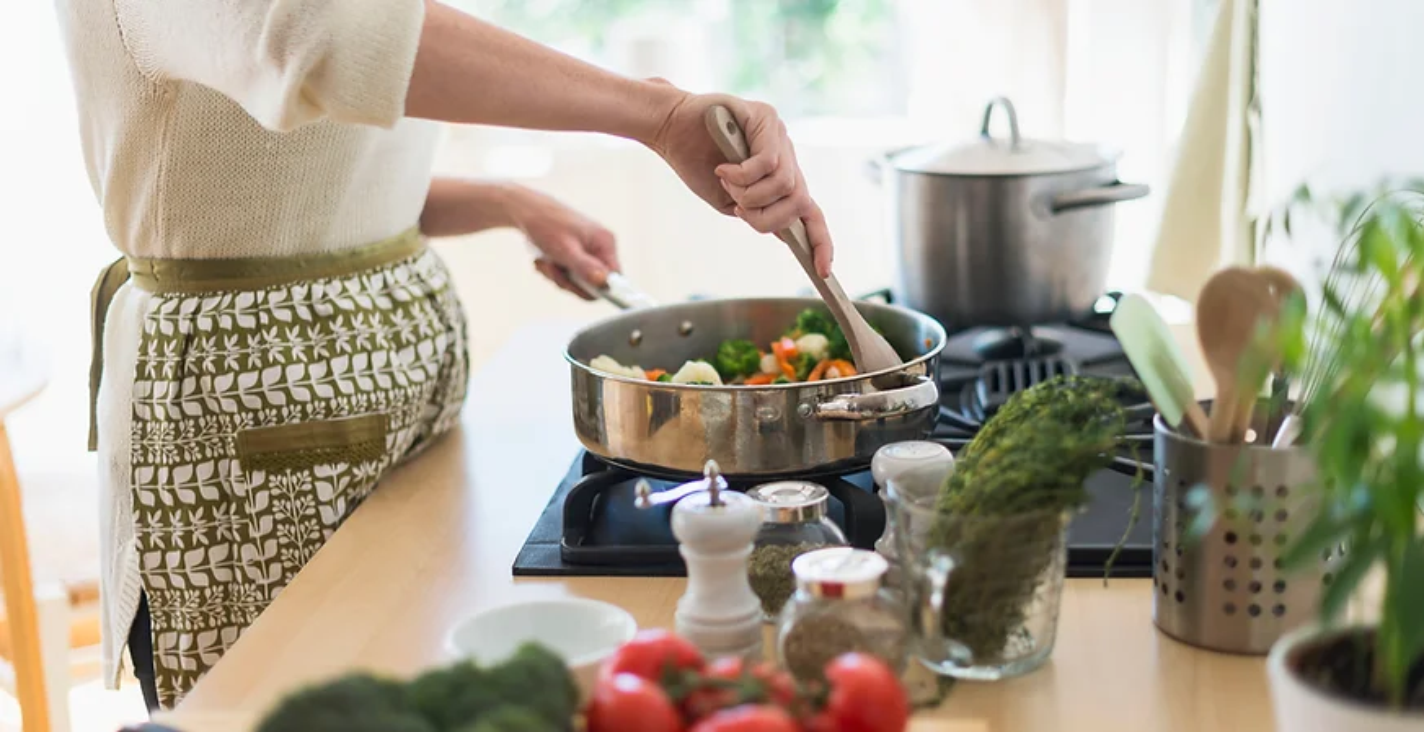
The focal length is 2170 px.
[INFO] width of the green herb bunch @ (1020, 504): 12 cm.
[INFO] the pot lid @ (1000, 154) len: 21 cm.
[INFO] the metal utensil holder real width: 13 cm.
